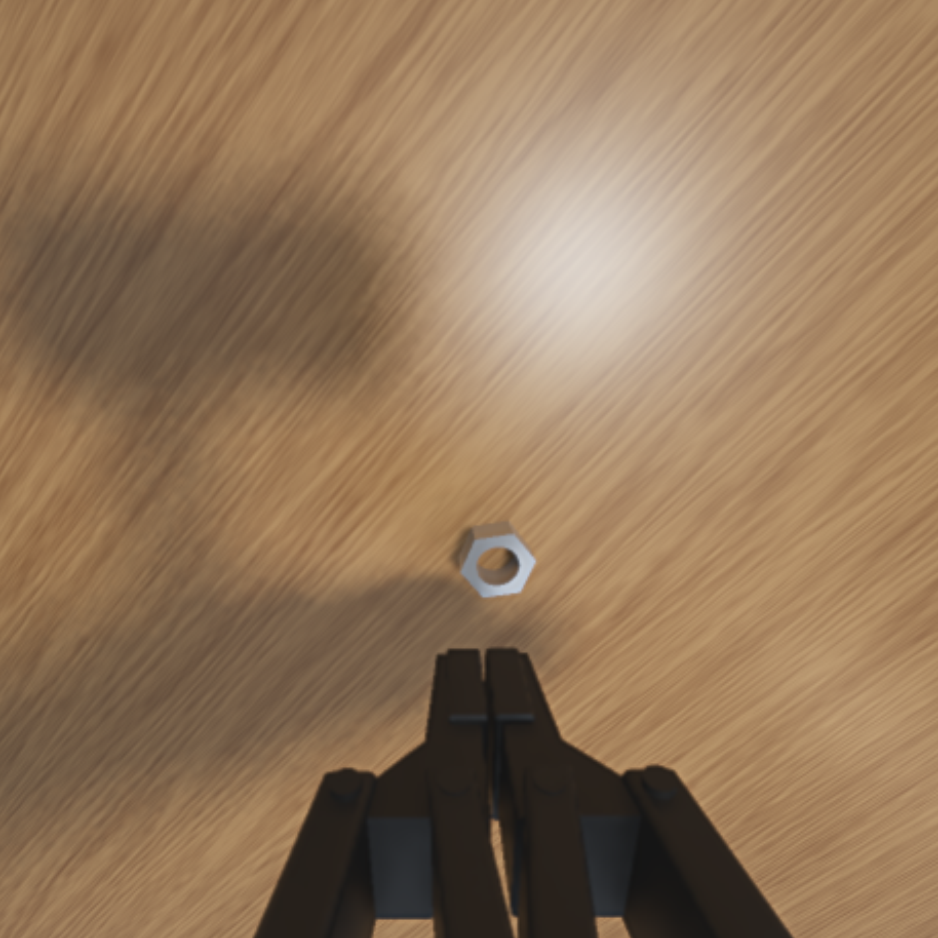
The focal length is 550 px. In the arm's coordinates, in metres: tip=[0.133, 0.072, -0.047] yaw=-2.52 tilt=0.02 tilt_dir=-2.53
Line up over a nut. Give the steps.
Nut: pixel (503, 575)
Going straight down, the gripper lands at: (467, 598)
Gap right in the picture ≈ 0.009 m
Gap up in the picture ≈ 0.009 m
Picture right, in the arm's axes = (cos(yaw), sin(yaw)) = (cos(-2.52), sin(-2.52)) = (-0.813, -0.582)
Picture up, in the arm's axes = (-sin(yaw), cos(yaw)) = (0.582, -0.813)
Move = gap right * picture right + gap up * picture up = 0.009 * (-0.813, -0.582) + 0.009 * (0.582, -0.813) = (-0.002, -0.013) m
Goal = tip + move = (0.133, 0.072) + (-0.002, -0.013) = (0.131, 0.059) m
Distance to move = sqrt((-0.002)^2 + (-0.013)^2) = 0.013 m
Lined up before moving (within 0.02 m)? 0.013 < 0.02, so yes
